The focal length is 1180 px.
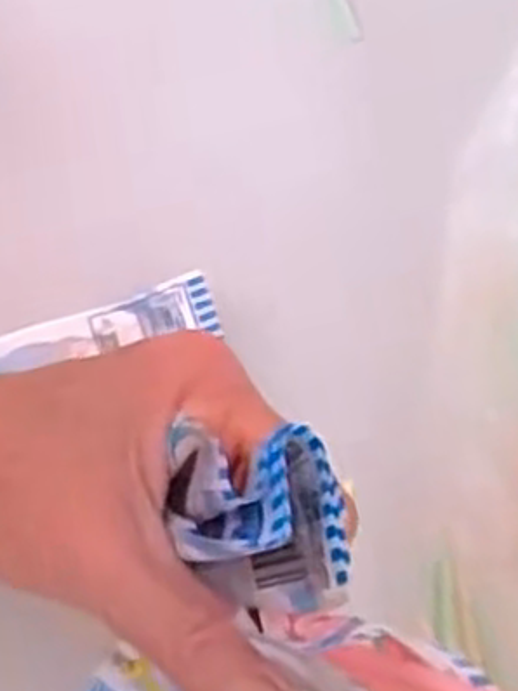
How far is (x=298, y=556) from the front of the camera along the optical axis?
0.861ft

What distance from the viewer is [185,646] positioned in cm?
25.8

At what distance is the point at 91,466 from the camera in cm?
26.5

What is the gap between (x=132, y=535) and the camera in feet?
0.861

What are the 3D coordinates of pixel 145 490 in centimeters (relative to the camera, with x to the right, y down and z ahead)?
(-2.5, 3.2, 26.5)

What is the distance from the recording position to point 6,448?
10.45 inches

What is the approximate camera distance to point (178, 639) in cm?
25.9

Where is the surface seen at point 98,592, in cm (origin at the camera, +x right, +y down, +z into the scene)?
(-3.5, 5.3, 26.2)

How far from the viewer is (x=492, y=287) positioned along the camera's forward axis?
14.60 inches

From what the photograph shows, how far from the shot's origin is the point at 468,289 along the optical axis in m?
0.373

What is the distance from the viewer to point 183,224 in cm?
43.7
